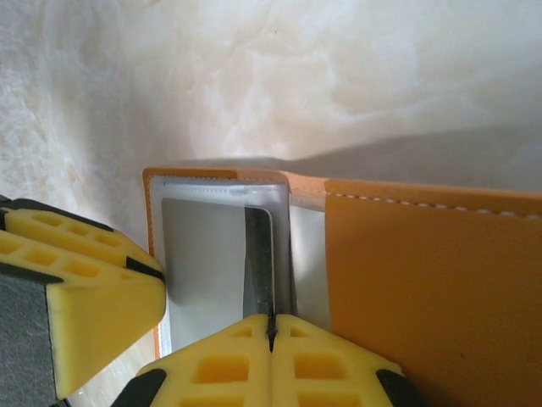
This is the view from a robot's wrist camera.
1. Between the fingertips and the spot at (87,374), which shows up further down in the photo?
In the photo, the spot at (87,374) appears further down.
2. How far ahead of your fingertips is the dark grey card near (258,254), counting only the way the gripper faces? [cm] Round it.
Looks like 1 cm.
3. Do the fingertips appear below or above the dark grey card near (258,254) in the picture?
The fingertips appear below the dark grey card near (258,254) in the picture.
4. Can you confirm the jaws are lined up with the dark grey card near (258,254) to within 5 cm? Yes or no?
yes
